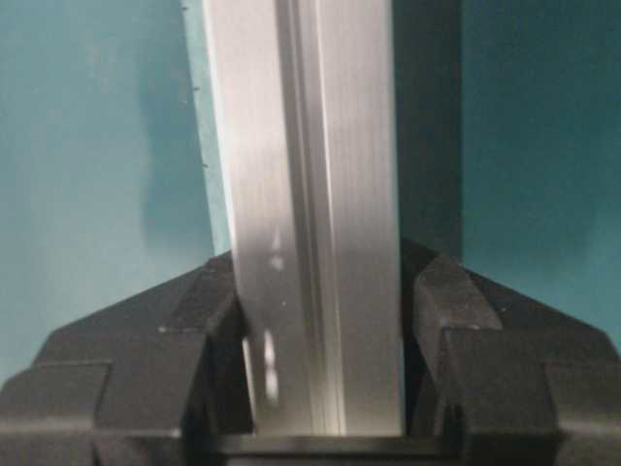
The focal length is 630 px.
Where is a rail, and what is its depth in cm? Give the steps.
Position in the image: (301, 146)
Endpoints: (228, 221), (397, 215)
Size in pixels = sqrt((397 - 228)**2 + (221 - 215)**2) = 169 px
True size ~ 3.0 cm
Depth = focal length * true size / size in pixels = 630 * 3.0 / 169 = 11.2 cm
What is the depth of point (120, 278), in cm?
17.8
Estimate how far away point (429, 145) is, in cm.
16.3
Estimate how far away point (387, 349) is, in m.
0.118
